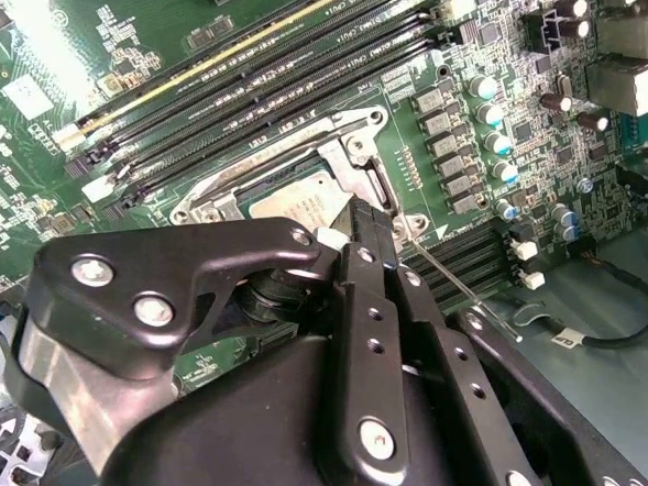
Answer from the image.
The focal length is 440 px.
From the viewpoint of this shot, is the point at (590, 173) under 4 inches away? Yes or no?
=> No
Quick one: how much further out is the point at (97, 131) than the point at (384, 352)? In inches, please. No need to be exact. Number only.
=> 3
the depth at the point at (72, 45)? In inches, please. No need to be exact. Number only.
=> 6
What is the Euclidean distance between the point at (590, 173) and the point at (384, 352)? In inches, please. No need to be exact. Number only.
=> 7
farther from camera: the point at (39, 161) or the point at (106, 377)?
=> point at (39, 161)
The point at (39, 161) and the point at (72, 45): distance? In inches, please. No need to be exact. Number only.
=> 2
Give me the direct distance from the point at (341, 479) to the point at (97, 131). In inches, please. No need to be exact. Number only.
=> 6
